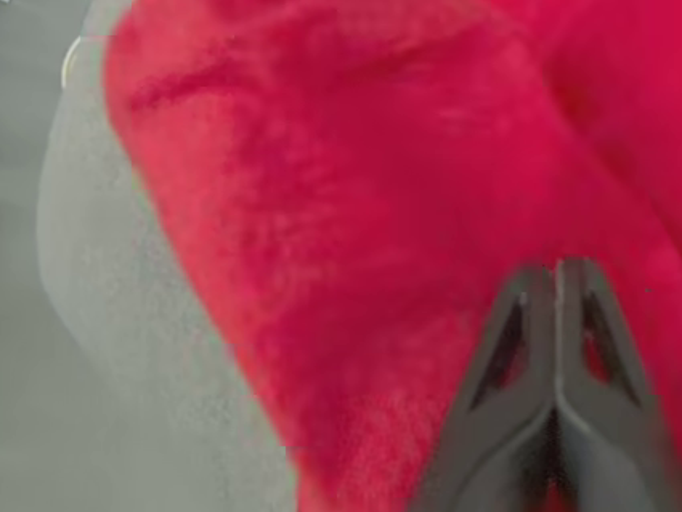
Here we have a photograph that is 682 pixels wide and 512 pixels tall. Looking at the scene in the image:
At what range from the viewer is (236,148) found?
124mm

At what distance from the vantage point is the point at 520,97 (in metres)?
0.120

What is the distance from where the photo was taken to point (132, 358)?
331 mm

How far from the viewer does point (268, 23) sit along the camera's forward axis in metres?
0.123

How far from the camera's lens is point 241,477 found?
248 millimetres

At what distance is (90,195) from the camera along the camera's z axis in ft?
1.332

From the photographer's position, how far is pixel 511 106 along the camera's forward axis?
120 mm
